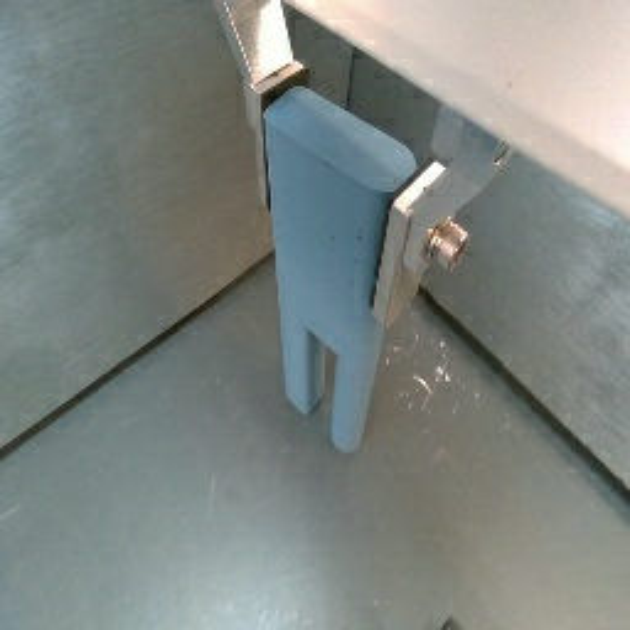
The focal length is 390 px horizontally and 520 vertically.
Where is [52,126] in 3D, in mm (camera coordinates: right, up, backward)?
(-155, 87, -232)

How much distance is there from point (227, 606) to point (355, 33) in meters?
0.20

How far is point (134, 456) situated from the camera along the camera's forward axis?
0.23 m

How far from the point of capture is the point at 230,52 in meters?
0.28

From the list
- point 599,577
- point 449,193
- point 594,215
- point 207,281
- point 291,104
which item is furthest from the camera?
point 207,281

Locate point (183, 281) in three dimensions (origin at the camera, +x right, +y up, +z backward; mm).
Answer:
(-88, 19, -274)

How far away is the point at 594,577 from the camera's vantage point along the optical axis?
199mm

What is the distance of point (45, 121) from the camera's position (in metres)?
0.23

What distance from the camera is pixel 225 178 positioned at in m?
0.28

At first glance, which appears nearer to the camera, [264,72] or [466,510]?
[264,72]

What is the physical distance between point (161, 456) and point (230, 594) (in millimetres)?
75

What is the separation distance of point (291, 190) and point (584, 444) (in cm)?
20.5

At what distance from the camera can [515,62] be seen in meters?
0.06

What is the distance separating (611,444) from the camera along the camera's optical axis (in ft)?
0.70

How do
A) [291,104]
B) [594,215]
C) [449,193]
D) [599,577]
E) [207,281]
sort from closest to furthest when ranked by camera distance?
[449,193] → [291,104] → [599,577] → [594,215] → [207,281]

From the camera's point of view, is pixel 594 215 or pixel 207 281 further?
pixel 207 281

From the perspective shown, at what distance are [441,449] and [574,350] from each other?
8.9 centimetres

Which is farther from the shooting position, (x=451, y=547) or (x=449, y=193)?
(x=451, y=547)

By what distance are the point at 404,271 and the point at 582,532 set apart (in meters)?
0.18

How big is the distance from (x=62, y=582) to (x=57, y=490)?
40 millimetres

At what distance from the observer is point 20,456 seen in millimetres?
235

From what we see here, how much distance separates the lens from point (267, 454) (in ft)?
0.77

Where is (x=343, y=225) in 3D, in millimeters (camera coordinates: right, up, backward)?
(12, 22, -124)
